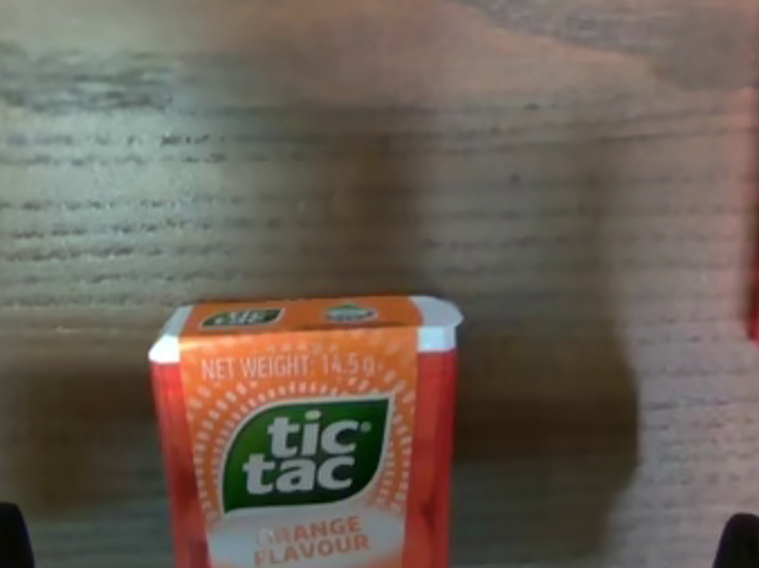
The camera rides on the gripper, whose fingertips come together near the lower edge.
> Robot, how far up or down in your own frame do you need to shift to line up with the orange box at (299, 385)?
up by 2.5 cm
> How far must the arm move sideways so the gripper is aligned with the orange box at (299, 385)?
left by 0.7 cm
